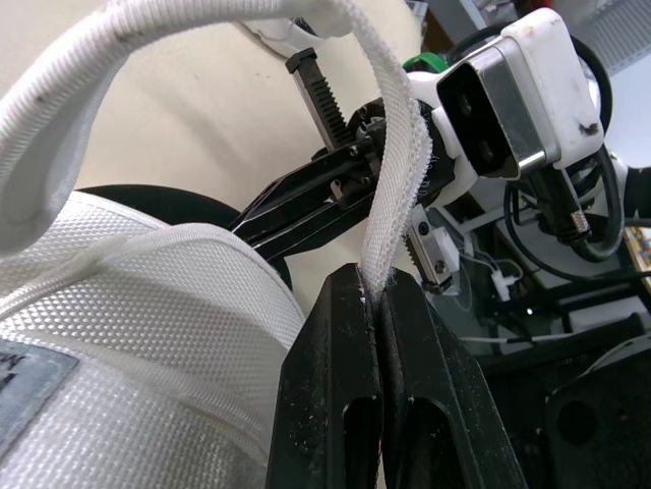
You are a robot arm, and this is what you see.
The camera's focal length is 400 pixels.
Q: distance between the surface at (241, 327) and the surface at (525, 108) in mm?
Around 101 millimeters.
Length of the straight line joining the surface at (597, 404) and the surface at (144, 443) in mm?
Around 347 millimeters.
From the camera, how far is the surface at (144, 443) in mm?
Around 76 millimeters.
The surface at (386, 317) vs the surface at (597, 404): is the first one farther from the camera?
No.
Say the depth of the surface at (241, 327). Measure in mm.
Around 108 millimeters.
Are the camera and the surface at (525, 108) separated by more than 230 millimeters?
No.
